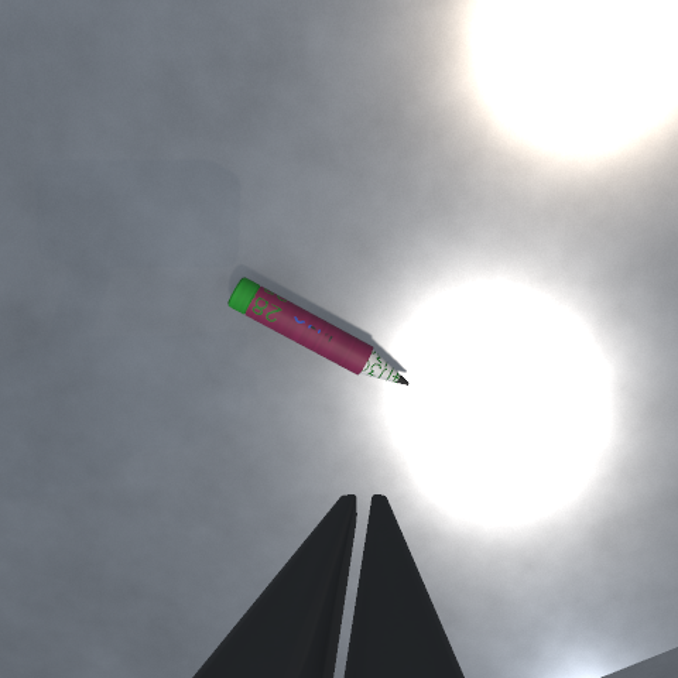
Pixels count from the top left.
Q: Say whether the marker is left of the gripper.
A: yes
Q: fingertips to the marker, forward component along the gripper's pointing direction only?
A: around 0.234 m
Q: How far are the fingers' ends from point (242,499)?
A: around 0.304 m
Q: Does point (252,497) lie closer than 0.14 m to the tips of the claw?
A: no
